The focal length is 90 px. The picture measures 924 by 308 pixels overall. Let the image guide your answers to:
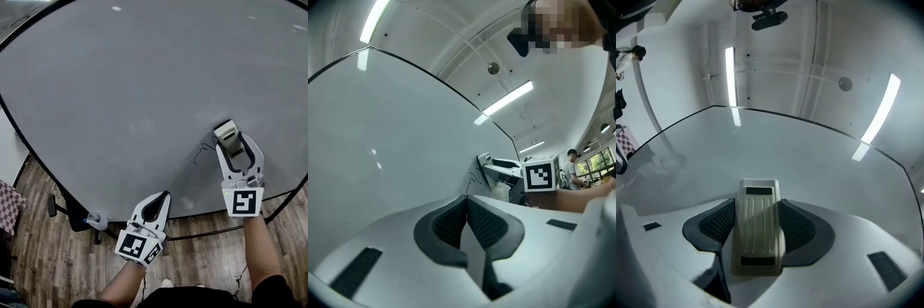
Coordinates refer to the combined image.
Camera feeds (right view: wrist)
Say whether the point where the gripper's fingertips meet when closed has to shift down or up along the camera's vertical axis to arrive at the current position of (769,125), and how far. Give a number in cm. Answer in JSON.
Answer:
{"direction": "up", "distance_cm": 15.6}

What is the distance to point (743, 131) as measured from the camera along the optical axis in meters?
0.278

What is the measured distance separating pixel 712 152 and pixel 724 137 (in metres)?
0.070

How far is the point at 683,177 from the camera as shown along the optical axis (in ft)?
0.434

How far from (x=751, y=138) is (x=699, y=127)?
8.81 inches

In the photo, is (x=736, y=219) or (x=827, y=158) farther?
(x=827, y=158)

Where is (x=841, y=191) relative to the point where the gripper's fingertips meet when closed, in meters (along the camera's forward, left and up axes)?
(0.045, -0.159, -0.020)

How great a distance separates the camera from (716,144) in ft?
0.715

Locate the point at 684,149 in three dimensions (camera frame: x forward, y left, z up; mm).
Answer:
(189, 233, 12)

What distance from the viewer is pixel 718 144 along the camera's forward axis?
8.52 inches

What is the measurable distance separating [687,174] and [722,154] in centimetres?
8.8

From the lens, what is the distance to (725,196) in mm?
111

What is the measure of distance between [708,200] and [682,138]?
26.6 centimetres

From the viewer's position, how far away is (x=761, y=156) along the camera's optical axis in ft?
0.671

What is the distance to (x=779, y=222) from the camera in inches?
3.37

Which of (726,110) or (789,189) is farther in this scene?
(726,110)

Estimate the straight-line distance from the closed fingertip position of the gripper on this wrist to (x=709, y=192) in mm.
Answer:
71

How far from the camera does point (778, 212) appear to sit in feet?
0.303

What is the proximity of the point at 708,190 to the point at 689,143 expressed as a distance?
0.585 feet

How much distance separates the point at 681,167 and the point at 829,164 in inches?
13.60

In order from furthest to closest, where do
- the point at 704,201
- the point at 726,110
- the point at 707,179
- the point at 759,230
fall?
the point at 726,110 → the point at 707,179 → the point at 704,201 → the point at 759,230

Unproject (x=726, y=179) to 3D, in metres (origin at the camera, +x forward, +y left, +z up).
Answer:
(0.150, 0.077, -0.047)

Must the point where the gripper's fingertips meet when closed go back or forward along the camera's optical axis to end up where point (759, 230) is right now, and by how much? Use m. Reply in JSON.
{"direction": "back", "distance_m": 0.027}

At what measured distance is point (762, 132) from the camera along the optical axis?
0.282 metres

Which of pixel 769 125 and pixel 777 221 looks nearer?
pixel 777 221

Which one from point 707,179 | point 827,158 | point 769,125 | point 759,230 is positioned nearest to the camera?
point 759,230

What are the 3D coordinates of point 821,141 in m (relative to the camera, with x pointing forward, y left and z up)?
(0.275, -0.169, 0.039)
